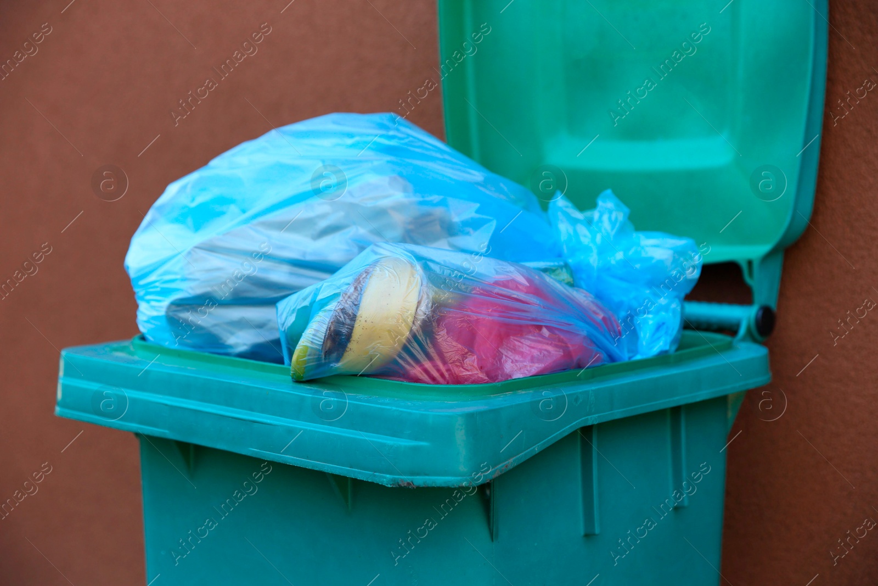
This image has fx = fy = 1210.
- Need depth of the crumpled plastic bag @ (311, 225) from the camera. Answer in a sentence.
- The distance between the camera and the crumpled plastic bag @ (311, 225) comes out to 1.113 meters.
